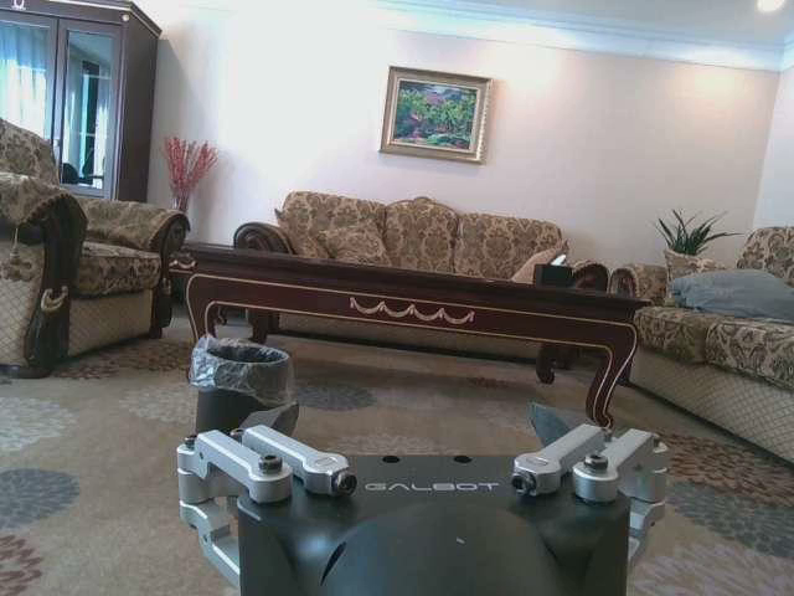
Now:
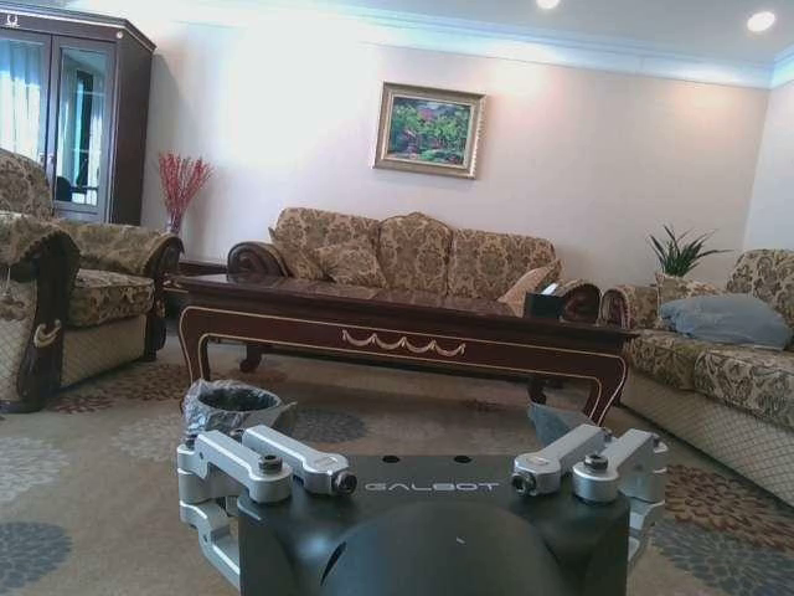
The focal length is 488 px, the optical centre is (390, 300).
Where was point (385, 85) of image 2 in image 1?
[391, 68]
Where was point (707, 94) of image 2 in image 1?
[716, 77]
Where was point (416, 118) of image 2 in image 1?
[422, 102]
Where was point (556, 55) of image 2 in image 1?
[563, 38]
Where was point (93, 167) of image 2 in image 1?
[99, 156]
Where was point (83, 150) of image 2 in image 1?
[89, 134]
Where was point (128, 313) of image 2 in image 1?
[134, 286]
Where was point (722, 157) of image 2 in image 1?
[731, 140]
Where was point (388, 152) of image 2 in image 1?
[394, 136]
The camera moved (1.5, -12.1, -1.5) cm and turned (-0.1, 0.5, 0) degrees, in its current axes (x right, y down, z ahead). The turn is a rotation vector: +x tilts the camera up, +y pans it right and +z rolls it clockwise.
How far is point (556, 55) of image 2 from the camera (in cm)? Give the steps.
Match in image 1: (563, 38)
Lens distortion: small
Corrected for the turn = (563, 38) rotated by (0.1, -0.5, 0) degrees = (558, 38)
Shift in y = 38 − 55 = -17 px
Pixels from centre = 38 − 300 = -262 px
Depth = (focal length × move down − pixels from centre × move ahead) / shift = (488 × (-12.1) − (-262) × (-1.5)) / (-17) = (-5904.8 − 393) / (-17) = -6297.8 / (-17) = 370.5 cm
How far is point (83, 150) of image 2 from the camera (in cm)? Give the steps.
Match in image 1: (89, 134)
Lens distortion: small
Corrected for the turn = (89, 134) rotated by (0.1, -0.5, 0) degrees = (83, 132)
Shift in y = 132 − 150 = -18 px
Pixels from centre = 132 − 300 = -168 px
Depth = (focal length × move down − pixels from centre × move ahead) / shift = (488 × (-12.1) − (-168) × (-1.5)) / (-18) = (-5904.8 − 252) / (-18) = -6156.8 / (-18) = 342.0 cm
